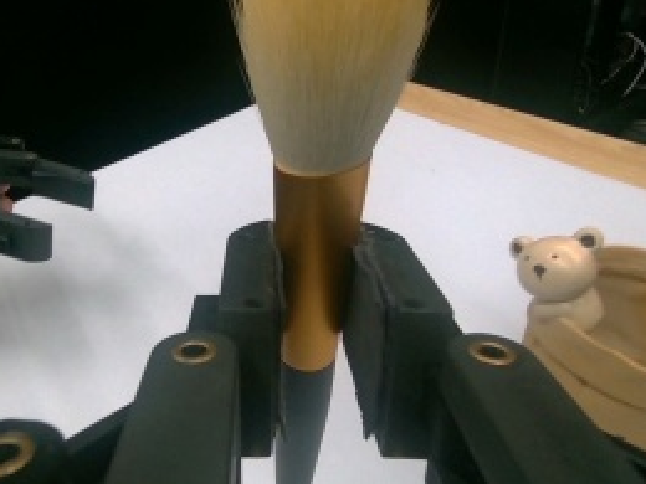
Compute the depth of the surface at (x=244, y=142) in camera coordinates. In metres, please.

Its depth is about 0.553 m.

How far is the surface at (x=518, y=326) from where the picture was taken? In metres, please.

That's 0.319 m.

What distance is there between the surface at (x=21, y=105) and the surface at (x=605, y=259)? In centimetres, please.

Just about 93.2 cm.

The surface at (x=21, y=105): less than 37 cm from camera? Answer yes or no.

No

